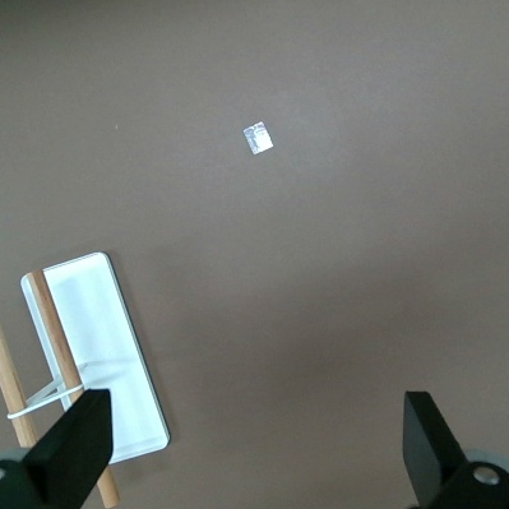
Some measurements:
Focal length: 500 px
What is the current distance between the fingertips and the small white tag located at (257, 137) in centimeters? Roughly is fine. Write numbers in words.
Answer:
Forty-two centimetres
